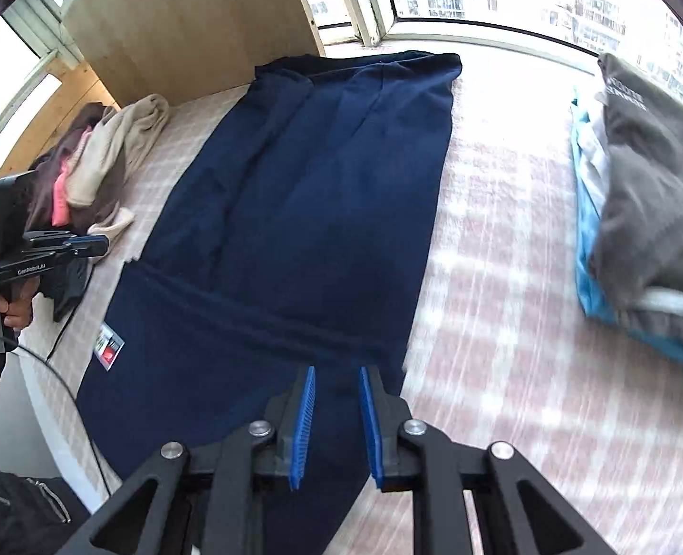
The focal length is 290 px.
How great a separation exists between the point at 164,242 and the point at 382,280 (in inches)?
8.24

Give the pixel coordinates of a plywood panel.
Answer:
[192,30]

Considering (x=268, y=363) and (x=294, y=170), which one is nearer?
(x=268, y=363)

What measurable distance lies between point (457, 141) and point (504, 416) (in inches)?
9.02

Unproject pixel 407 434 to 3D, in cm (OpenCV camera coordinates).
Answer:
(1.8, 4.3, 7.1)

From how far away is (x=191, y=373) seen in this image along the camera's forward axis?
0.636 feet

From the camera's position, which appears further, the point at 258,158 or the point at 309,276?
the point at 258,158

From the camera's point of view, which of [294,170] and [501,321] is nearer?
[501,321]

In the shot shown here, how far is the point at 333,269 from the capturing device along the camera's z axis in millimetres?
188

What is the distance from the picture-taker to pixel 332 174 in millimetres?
227

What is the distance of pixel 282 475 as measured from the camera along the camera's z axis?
0.060 meters

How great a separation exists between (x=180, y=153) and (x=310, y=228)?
277 millimetres

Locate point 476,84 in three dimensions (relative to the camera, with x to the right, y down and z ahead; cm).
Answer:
(16.2, -23.5, 26.8)

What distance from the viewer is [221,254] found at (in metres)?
0.229

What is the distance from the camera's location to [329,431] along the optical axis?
0.490ft

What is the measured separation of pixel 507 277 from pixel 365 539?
0.644 ft

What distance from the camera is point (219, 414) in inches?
6.79

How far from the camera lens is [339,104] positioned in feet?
0.908
